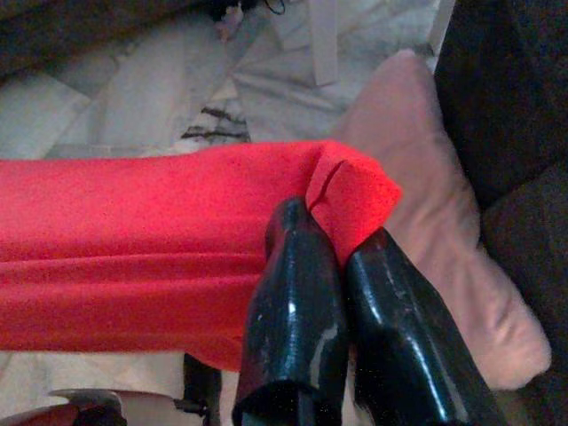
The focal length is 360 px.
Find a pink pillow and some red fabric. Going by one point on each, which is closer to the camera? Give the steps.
Pink pillow: at (393, 122), depth ≈ 45.6 cm
Red fabric: at (129, 255), depth ≈ 10.3 cm
Comparison: 10.3 < 45.6
Answer: red fabric
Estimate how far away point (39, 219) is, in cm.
11.7
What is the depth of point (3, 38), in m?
0.81
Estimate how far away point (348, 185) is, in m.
0.08
